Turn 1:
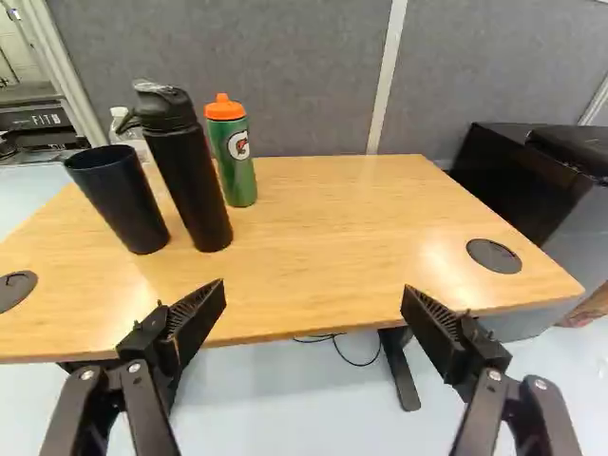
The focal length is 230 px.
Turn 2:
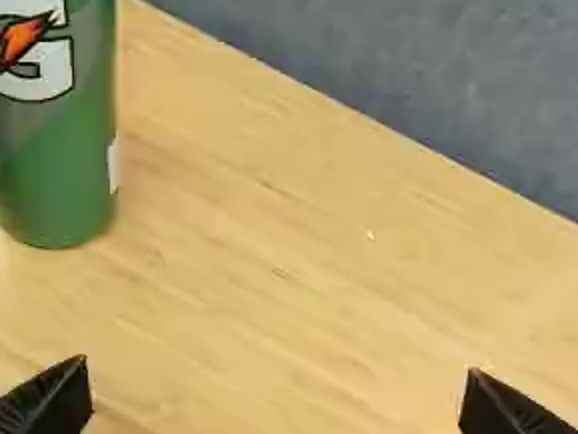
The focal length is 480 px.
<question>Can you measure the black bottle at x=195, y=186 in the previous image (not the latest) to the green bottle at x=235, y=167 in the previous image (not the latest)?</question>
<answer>It's about 148 millimetres.</answer>
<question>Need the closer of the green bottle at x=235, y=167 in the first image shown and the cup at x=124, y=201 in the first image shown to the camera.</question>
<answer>The cup is the nearer one.</answer>
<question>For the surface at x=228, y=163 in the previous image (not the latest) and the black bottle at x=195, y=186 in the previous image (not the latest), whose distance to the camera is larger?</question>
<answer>It would be the surface at x=228, y=163 in the previous image (not the latest).</answer>
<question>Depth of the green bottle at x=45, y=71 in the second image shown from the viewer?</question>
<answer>I'd say 204 millimetres.</answer>
